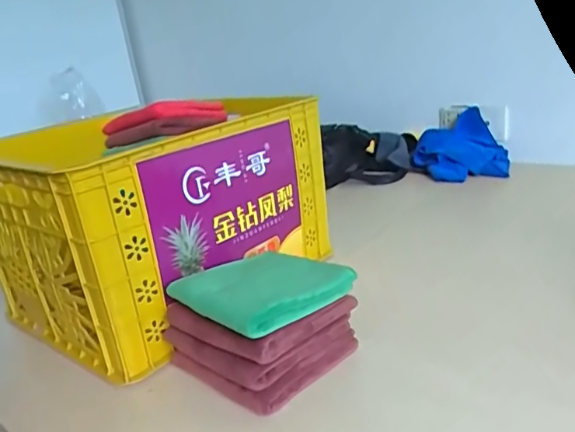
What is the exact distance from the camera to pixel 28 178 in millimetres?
665

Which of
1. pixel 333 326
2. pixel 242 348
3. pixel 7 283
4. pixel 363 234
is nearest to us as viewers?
pixel 242 348

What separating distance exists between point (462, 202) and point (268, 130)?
0.68 meters

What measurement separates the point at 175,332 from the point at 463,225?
0.80 m

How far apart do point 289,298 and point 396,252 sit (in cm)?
61.9

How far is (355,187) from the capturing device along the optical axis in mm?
1459

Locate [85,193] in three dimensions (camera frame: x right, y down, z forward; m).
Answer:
(-0.237, -0.027, 0.607)

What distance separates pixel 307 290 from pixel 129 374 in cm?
26.6

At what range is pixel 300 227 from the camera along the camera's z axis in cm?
91.9

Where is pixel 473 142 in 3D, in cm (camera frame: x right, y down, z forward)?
(52.2, -20.6, 145.0)

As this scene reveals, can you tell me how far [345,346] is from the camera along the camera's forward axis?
67.0cm

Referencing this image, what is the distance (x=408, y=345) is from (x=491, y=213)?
2.310 ft

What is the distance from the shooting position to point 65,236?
0.66 metres

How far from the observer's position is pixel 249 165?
0.81 metres

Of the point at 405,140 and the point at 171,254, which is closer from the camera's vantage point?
the point at 171,254

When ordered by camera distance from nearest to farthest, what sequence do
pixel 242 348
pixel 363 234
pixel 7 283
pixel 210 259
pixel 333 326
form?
1. pixel 242 348
2. pixel 333 326
3. pixel 210 259
4. pixel 7 283
5. pixel 363 234

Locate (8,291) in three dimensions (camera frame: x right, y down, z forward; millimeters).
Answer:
(-488, 133, 906)

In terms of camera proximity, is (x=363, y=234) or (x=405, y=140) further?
(x=405, y=140)

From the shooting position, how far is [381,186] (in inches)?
56.71

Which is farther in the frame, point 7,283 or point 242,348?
point 7,283

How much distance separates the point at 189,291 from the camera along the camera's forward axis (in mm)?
651

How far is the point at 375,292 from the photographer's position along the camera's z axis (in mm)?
882

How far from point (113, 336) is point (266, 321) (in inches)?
9.02
